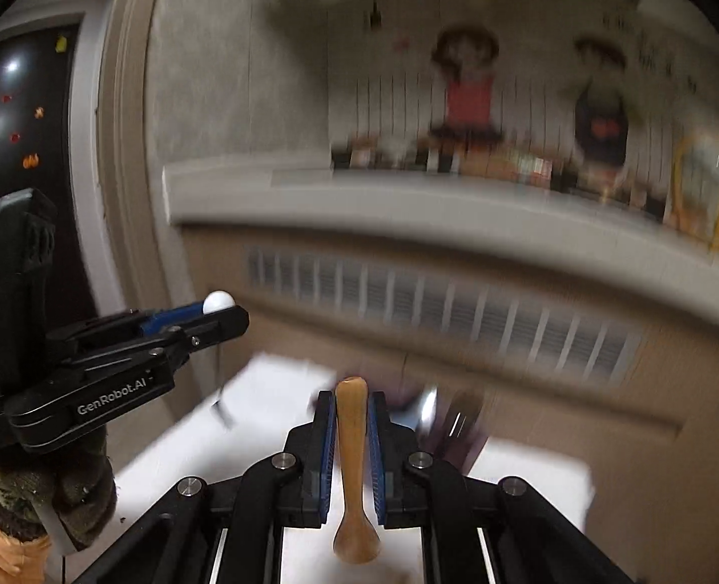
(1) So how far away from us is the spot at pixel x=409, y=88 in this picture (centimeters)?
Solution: Roughly 76.9 centimeters.
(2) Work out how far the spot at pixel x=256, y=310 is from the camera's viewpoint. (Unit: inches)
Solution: Roughly 21.4 inches.
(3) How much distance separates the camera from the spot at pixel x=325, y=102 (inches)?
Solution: Roughly 35.1 inches.
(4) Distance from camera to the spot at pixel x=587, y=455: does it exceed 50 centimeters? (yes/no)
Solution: No.
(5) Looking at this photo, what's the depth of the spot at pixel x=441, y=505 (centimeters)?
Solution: Roughly 5.7 centimeters.
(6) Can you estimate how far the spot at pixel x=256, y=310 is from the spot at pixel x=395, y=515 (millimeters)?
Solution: Roughly 523 millimeters.
